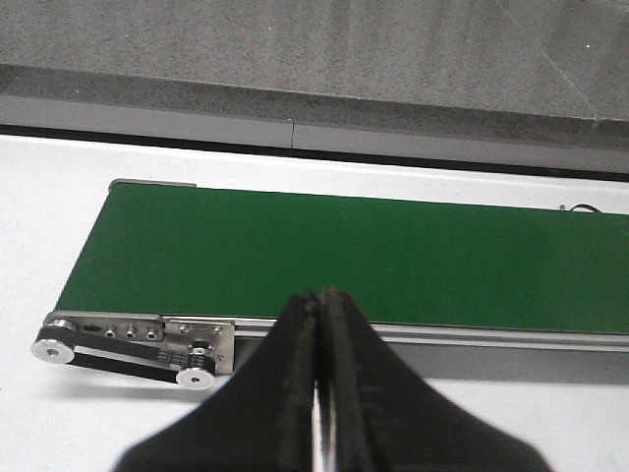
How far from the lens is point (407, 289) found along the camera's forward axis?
1.286 feet

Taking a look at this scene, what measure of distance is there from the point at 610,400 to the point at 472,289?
156 mm

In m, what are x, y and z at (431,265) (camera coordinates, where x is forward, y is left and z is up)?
(0.414, -0.100, -0.044)

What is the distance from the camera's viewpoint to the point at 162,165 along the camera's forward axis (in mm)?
596

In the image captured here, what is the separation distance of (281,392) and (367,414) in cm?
1.3

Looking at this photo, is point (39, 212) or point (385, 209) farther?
point (39, 212)

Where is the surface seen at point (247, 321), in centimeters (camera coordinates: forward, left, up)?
(35.7, 5.0, -7.9)

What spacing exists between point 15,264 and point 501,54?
69.3 cm

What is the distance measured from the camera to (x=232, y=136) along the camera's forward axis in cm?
62.5

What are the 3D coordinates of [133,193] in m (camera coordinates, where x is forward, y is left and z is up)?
(0.447, 0.168, 0.019)

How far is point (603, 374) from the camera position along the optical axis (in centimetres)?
43.1

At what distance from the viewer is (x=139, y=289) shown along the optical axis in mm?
366

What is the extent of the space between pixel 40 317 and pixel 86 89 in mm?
283

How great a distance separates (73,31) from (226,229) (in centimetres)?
40.5

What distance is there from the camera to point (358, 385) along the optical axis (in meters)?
0.072

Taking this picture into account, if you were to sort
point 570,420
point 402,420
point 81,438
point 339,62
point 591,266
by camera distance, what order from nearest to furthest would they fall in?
point 402,420
point 81,438
point 570,420
point 591,266
point 339,62

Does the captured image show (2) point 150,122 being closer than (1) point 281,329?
No

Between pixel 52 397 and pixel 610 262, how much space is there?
479 millimetres

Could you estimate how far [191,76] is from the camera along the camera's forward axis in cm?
57.7

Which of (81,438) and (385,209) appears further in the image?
(385,209)

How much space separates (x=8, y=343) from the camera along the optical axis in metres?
0.397

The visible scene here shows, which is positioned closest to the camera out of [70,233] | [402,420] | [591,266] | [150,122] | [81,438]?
[402,420]

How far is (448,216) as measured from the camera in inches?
18.31
